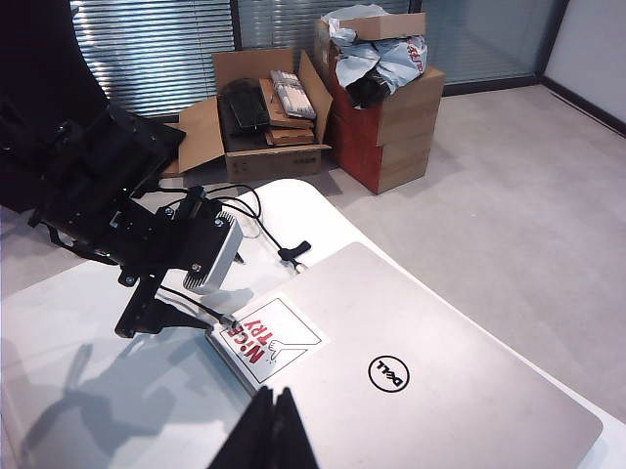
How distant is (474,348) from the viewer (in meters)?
0.462

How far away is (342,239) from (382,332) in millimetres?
174

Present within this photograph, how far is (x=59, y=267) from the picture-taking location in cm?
148.3

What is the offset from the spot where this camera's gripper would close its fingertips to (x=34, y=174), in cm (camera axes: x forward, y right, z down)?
(26.0, -21.7, -8.4)

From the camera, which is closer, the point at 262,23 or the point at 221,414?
the point at 221,414

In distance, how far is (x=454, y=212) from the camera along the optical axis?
5.910ft

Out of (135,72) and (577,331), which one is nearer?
(577,331)

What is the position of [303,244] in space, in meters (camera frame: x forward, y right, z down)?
(0.598, -0.020, 0.016)

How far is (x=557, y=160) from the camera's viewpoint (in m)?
2.118

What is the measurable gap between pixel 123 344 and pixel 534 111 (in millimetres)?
2617

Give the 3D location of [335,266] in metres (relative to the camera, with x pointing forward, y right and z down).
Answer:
(0.549, 0.021, 0.041)

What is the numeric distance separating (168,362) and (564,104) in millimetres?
2812

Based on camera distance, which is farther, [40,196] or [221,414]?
[221,414]

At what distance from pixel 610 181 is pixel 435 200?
0.828 metres

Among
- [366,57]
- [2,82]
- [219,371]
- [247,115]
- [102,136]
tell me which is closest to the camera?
[102,136]

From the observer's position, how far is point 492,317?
1.391 m

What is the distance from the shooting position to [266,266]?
0.573 meters

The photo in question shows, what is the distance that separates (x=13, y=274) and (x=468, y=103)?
2.370m

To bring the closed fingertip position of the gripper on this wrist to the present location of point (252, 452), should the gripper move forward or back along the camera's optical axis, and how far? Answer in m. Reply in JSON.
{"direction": "back", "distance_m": 0.017}

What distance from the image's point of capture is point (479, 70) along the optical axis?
2.669 m

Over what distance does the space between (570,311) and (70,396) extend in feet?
4.699

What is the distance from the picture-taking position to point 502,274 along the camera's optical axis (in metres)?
1.535

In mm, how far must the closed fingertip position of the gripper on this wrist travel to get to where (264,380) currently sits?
353

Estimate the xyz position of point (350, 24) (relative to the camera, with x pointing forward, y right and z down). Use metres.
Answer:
(1.543, 0.110, -0.719)

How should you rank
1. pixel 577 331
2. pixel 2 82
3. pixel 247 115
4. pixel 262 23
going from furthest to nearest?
1. pixel 262 23
2. pixel 247 115
3. pixel 577 331
4. pixel 2 82

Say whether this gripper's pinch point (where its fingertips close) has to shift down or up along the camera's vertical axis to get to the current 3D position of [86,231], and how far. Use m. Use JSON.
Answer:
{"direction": "up", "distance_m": 0.039}

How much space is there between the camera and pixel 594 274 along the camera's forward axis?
1542mm
